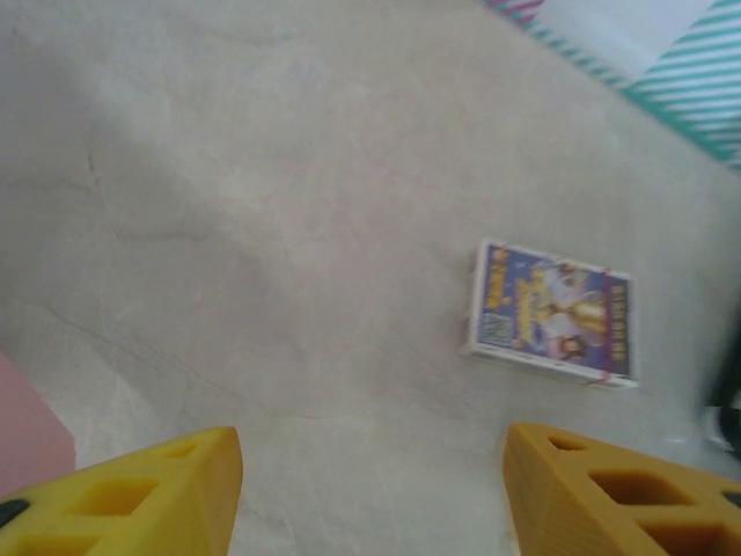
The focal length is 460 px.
Query: How far must the arm move sideways so the gripper is aligned with the small printed blue card packet @ (x=549, y=314)? (in mm) Roughly is fine. Return JSON. Positive means right.
Result: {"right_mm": 90}
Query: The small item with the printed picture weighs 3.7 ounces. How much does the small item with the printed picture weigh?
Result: It weighs 3.7 ounces.
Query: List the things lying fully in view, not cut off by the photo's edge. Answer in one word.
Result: Box
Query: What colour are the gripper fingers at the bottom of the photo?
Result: yellow-orange
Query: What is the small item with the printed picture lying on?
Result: a grey marbled surface
